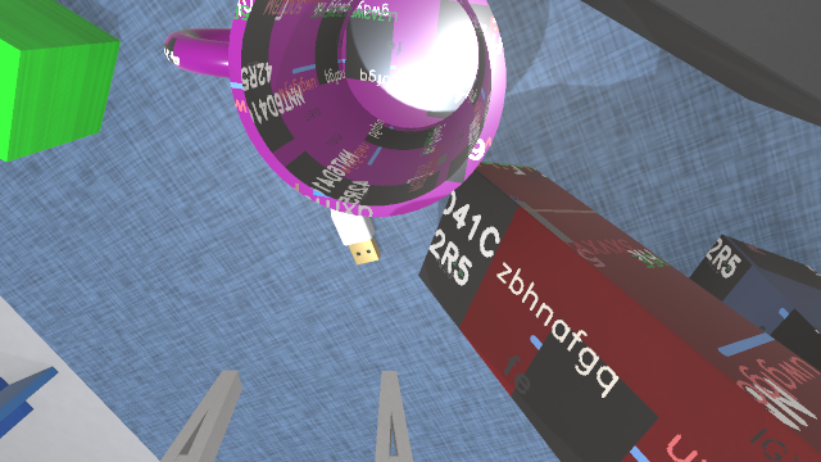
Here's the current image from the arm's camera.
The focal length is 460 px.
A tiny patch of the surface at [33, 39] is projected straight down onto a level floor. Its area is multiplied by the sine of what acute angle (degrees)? about 0°
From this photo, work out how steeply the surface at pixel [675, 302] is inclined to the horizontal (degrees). about 90°
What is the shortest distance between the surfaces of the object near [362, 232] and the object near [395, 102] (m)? about 0.032 m
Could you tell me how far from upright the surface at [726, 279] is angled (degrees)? about 0°
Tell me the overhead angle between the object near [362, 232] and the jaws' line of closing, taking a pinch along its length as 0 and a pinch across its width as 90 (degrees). about 70°
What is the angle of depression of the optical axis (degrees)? about 62°
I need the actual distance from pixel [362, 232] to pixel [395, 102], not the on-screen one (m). about 0.061 m
